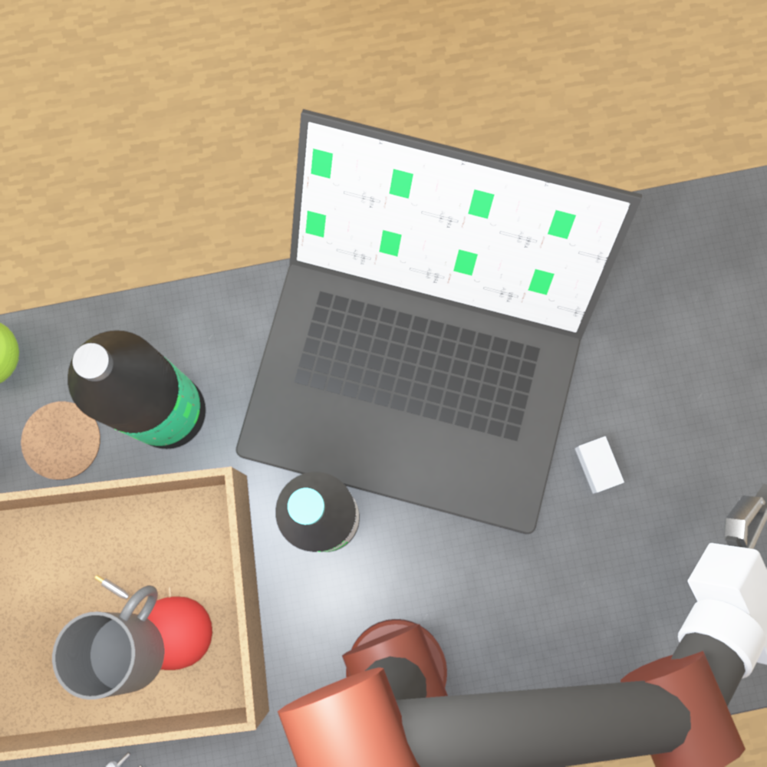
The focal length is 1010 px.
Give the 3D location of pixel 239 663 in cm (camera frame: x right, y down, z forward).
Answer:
(-15.9, 30.9, 111.9)

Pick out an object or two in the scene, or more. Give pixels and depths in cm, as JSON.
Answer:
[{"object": "mug", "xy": [107, 650], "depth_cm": 104.1}, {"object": "coaster", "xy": [60, 441], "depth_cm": 115.9}]

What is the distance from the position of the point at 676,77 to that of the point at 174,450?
1555mm

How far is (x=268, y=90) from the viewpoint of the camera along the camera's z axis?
220.5 cm

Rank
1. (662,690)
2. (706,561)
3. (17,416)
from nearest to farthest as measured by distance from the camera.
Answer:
(662,690) < (706,561) < (17,416)

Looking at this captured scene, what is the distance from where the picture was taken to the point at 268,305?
46.80 inches

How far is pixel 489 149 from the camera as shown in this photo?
218.2cm

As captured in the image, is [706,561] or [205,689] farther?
[205,689]

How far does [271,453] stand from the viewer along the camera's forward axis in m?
1.148

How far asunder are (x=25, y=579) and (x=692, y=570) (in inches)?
29.40

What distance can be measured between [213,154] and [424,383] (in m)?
1.205

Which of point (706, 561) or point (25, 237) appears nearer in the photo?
point (706, 561)

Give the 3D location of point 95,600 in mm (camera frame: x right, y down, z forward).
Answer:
(-321, 242, 1130)

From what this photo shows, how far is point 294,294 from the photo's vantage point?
1.179 meters

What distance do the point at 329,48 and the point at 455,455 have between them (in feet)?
4.471

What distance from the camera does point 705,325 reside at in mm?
1184

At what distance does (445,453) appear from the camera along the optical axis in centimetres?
114.8

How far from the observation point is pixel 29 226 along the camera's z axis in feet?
7.070
